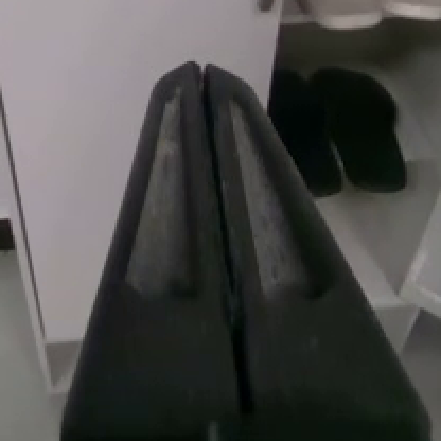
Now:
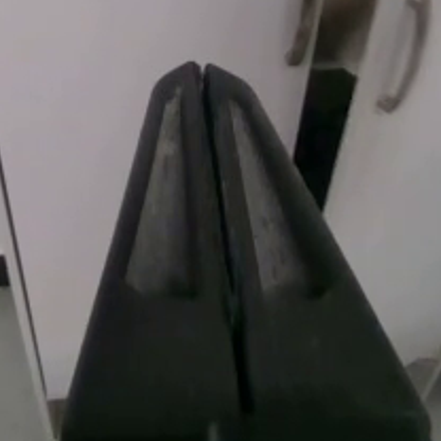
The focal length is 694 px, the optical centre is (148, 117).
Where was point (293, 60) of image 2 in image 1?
[264, 6]
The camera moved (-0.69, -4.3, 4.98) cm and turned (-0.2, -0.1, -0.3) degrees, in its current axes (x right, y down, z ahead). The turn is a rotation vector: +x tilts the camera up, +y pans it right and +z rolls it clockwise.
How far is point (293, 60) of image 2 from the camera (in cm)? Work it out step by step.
In image 1: (264, 6)
Lens distortion: small
With the camera's turn undone = (264, 6) rotated by (0.2, 0.1, 0.3) degrees = (266, 4)
Parallax in y = 4 - 60 = -56 px
Pixels from centre = 4 - 117 = -113 px
Depth = (focal length * move down - pixels from centre * move ahead) / parallax = (694 * (-4.3) - (-113) * 4.98) / (-56) = (-2984.2 - (-562.74)) / (-56) = -2421.46 / (-56) = 43.2 cm
